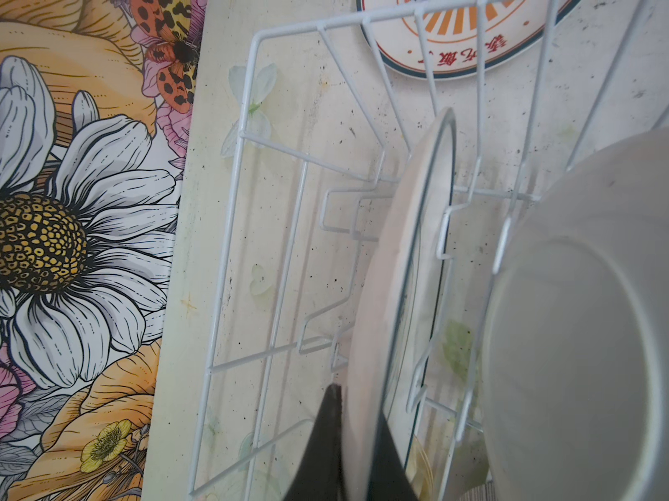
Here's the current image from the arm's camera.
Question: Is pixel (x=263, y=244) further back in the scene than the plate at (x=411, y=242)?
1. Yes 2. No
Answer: 1.

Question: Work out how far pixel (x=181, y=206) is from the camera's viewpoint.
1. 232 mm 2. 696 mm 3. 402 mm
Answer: 3.

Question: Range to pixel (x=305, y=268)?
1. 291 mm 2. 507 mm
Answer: 1.

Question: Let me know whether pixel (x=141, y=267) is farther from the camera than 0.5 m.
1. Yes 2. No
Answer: 2.

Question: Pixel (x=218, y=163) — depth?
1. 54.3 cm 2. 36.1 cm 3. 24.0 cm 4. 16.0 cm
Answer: 2.

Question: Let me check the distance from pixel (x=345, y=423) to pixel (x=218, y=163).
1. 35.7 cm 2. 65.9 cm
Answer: 1.

